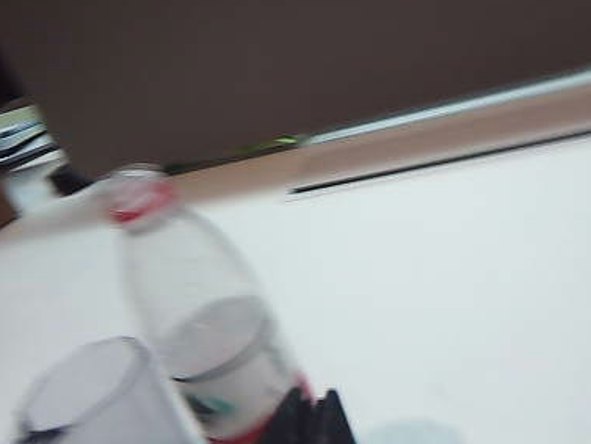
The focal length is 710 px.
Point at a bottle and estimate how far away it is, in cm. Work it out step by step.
Location: (193, 302)
Edge pixels: (146, 336), (255, 281)
Span in the image = sqrt((255 - 146)^2 + (336 - 281)^2) = 122 px
True span ≈ 5.9 cm
Distance from the camera = focal length * true span / span in the image = 710 * 5.9 / 122 = 34.3 cm
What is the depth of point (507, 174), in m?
0.70
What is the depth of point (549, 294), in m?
0.52
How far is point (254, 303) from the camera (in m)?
0.37
